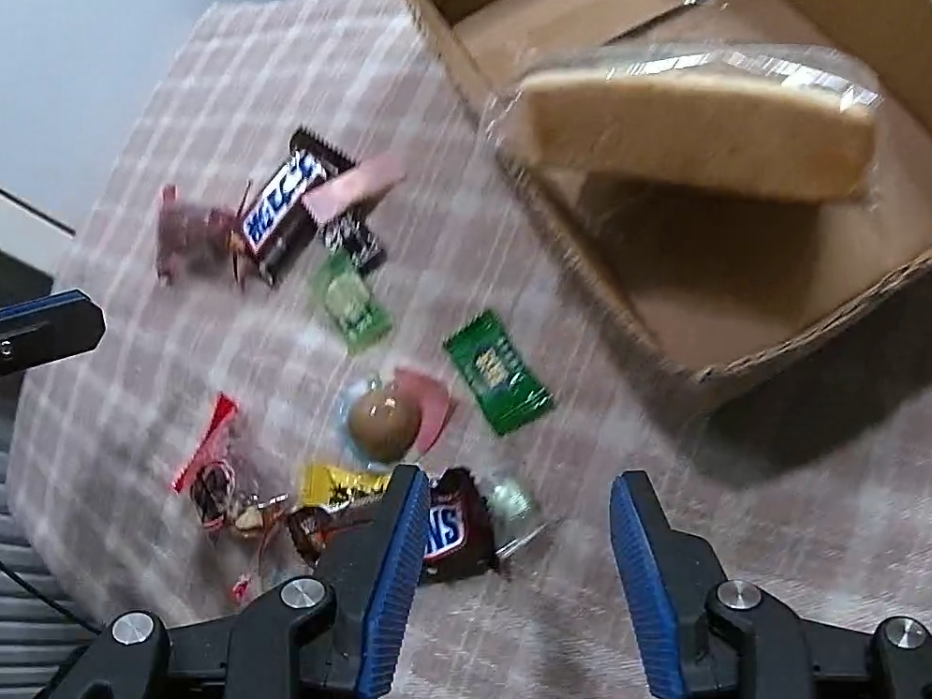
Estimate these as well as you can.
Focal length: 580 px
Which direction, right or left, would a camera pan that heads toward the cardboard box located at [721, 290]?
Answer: Right
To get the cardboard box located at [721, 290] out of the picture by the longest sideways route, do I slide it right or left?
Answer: Left
